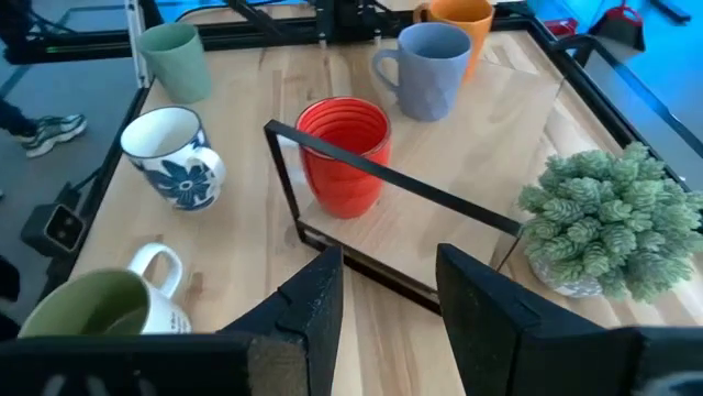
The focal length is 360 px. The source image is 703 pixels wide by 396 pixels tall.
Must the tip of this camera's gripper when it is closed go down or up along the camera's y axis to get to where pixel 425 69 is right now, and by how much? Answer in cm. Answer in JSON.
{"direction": "up", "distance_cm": 16.6}

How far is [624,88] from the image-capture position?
6.506ft

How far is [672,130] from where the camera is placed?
1756 mm

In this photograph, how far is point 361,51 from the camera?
68.1cm

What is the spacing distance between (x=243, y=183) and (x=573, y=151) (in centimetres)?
46.5

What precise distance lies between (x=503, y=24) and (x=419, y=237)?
569 mm

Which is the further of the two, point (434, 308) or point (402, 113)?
point (402, 113)

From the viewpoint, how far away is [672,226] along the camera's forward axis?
0.28 m

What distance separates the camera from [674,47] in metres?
2.21

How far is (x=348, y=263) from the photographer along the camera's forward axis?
0.39 meters

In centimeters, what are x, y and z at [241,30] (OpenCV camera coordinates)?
(-23.4, -33.4, 70.5)

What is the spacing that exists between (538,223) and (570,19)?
277.4 cm

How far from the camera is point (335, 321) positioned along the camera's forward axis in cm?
8.6

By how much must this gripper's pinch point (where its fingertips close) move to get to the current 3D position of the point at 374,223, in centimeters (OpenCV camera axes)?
(0.6, 0.9, 27.1)

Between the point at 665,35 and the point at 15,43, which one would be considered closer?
the point at 15,43

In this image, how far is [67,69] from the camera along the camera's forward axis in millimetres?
2123

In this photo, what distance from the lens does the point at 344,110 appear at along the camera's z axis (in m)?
0.35

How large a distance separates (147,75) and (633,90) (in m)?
2.36

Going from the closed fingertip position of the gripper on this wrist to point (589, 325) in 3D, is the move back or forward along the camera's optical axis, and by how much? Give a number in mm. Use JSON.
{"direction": "back", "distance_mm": 48}

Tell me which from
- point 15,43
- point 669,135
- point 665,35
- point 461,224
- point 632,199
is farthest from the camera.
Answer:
point 665,35

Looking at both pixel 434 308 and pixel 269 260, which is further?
pixel 269 260

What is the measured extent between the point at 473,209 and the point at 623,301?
0.27 m

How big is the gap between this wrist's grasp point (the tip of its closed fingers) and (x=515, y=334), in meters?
0.05

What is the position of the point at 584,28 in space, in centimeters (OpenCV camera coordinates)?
(150.6, -113.1, 234.8)

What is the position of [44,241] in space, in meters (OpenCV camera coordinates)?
(-0.333, 0.046, 0.374)

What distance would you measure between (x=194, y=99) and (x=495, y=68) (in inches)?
19.16

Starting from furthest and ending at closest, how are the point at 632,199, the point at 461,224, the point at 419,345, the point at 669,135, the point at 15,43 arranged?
the point at 669,135, the point at 15,43, the point at 461,224, the point at 419,345, the point at 632,199
